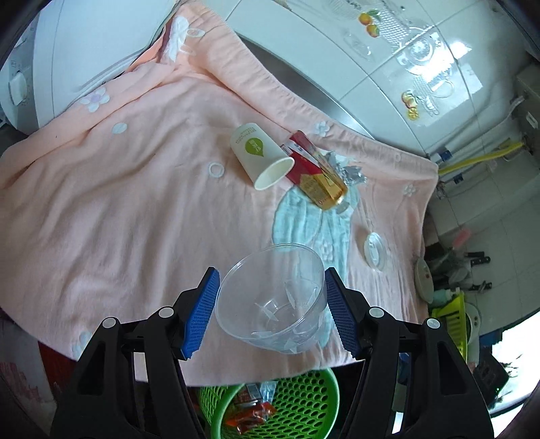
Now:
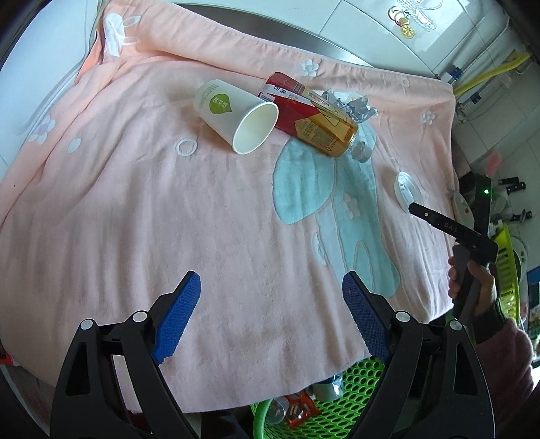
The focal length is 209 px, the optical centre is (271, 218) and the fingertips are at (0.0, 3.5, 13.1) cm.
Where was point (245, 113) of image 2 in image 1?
[273, 161]
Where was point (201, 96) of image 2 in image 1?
[240, 134]
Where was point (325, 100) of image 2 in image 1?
[327, 162]
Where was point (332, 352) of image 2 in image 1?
[295, 357]
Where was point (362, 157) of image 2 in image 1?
[344, 214]
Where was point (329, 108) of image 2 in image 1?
[330, 170]
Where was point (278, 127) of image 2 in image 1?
[287, 176]
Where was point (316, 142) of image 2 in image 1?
[312, 195]
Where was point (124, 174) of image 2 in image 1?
[164, 174]
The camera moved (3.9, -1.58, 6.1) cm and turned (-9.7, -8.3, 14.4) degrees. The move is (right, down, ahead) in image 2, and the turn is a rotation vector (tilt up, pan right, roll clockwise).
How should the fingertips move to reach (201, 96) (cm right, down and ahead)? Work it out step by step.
Same point in image 1: (240, 134)
Lens distortion: too large to triangulate
Estimated depth ≈ 19.5 cm
Right of the camera ≈ -7.8 cm
Down from the camera ≈ -13.6 cm
Offset = (right, down, depth) - fingertips = (-7.8, -13.6, 19.5) - (0.0, 3.5, 13.1) = (-7.8, -17.1, 6.4) cm
Would the fingertips close on that exact spot? no
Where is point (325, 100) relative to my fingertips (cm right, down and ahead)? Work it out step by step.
Same point in image 1: (327, 162)
Lens distortion: too large to triangulate
Estimated depth ≈ 24.9 cm
Right of the camera ≈ 7.4 cm
Down from the camera ≈ -16.3 cm
Offset = (right, down, depth) - fingertips = (7.4, -16.3, 24.9) - (0.0, 3.5, 13.1) = (7.4, -19.8, 11.8) cm
Would the fingertips close on that exact spot? no
